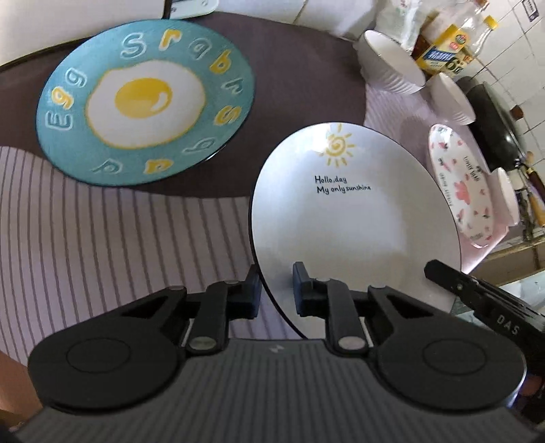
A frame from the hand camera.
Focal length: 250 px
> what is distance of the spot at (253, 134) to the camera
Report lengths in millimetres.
217 mm
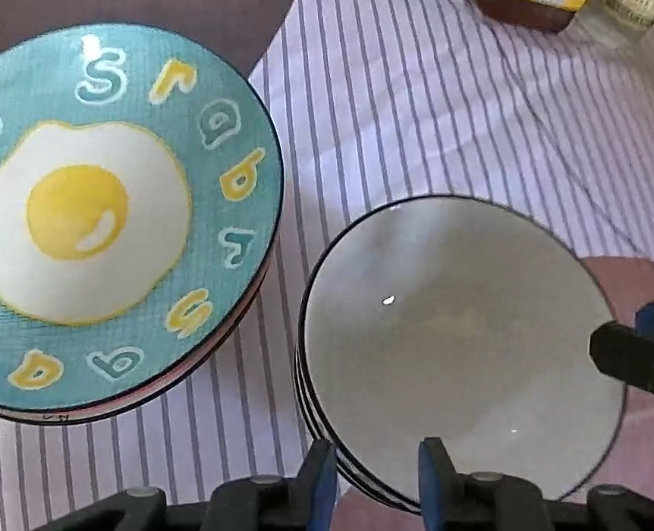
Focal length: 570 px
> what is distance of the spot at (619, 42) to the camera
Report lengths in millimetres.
400 mm
